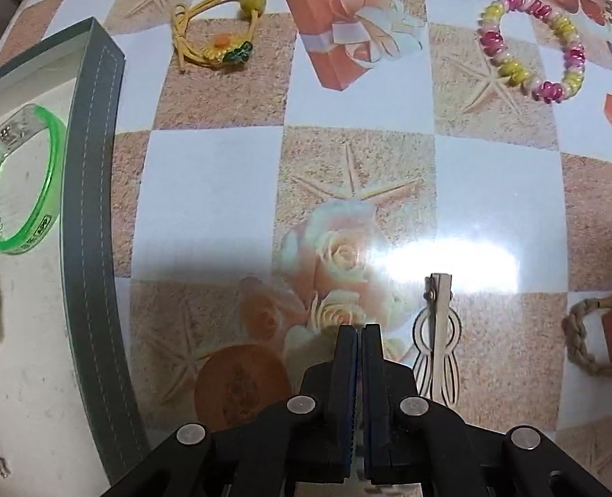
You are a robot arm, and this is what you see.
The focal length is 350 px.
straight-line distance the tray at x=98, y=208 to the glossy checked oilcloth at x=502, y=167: 17 centimeters.
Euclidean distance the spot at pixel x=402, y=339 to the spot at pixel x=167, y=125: 14 centimeters.
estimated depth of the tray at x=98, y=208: 13 centimeters.
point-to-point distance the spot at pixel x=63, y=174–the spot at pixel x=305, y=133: 10 centimeters.
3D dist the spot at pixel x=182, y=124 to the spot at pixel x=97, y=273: 7 centimeters.
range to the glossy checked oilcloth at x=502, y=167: 13 centimeters.
